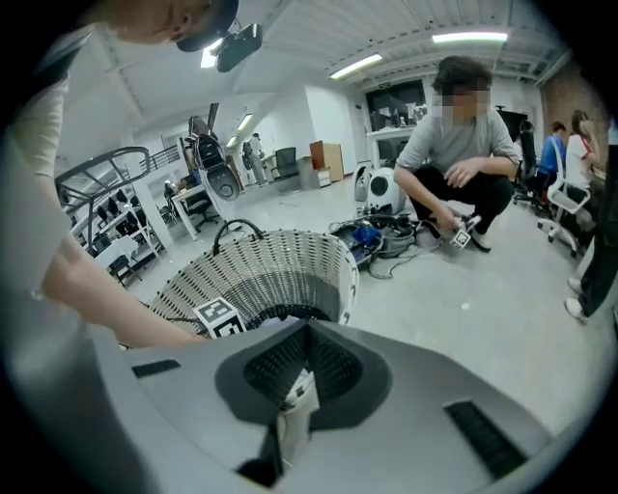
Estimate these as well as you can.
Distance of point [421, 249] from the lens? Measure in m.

It's roughly 0.74 meters from the lens.

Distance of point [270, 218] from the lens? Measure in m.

It's roughly 1.89 meters from the lens.

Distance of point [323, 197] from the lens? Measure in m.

It's roughly 2.25 meters from the lens.

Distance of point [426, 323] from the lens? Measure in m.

It's roughly 0.42 meters from the lens.

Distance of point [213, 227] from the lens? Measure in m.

It's roughly 2.38 meters from the lens.

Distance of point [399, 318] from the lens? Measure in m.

It's roughly 0.47 meters from the lens.

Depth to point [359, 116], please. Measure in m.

Point [359, 116] sits about 3.35 meters away.

